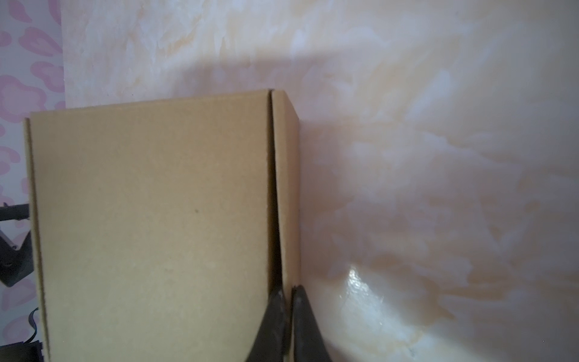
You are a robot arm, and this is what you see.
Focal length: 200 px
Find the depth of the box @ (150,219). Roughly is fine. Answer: 4 inches
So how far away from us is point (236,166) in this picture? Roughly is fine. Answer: 3 inches
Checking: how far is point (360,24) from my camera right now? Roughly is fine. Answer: 4 inches
